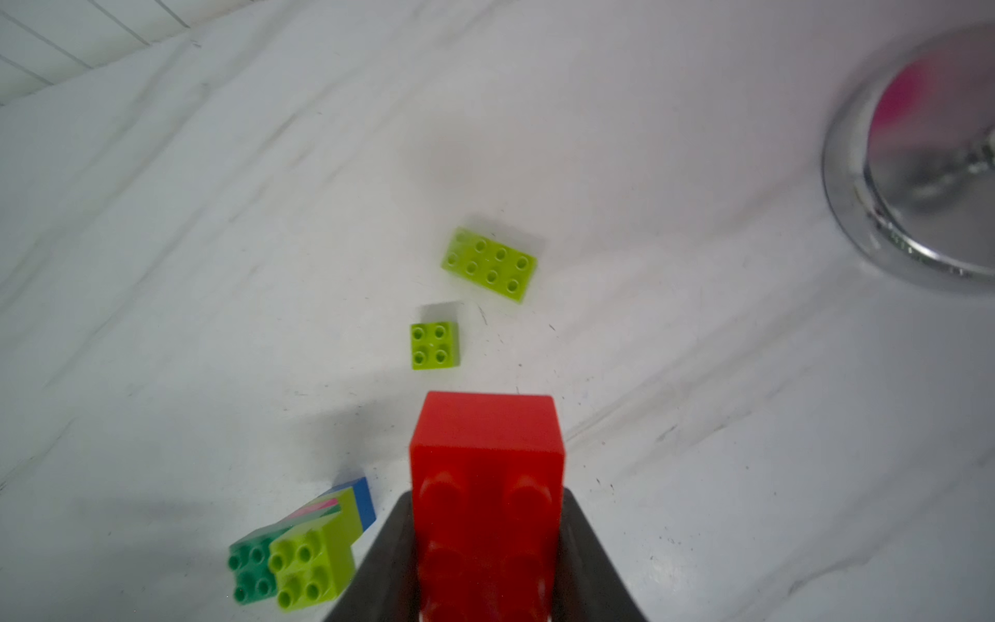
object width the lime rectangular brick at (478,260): 3.1 cm
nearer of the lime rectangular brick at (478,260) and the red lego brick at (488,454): the red lego brick
